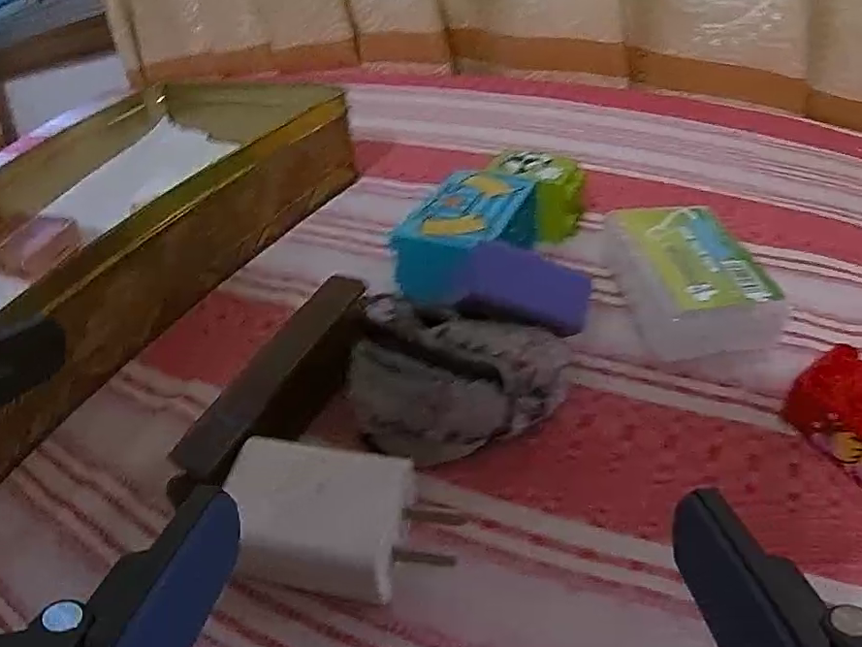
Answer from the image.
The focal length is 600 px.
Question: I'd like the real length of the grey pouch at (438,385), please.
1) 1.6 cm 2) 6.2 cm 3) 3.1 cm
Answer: 2

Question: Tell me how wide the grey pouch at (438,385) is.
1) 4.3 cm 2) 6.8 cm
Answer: 1

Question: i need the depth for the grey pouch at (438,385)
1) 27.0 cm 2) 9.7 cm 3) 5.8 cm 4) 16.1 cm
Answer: 4

